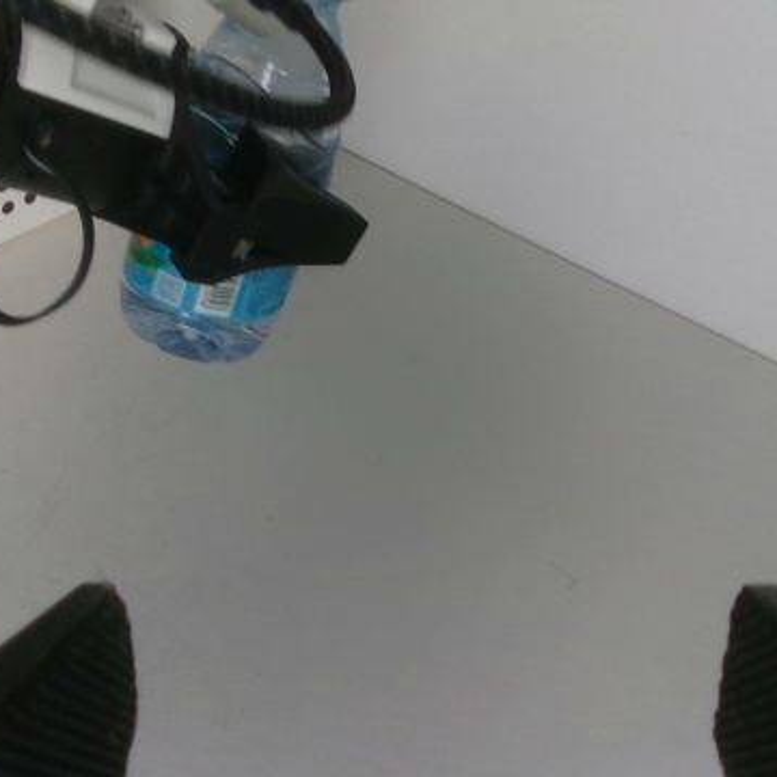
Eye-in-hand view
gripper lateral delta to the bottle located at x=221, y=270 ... 6 cm to the left
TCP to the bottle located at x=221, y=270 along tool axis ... 22 cm
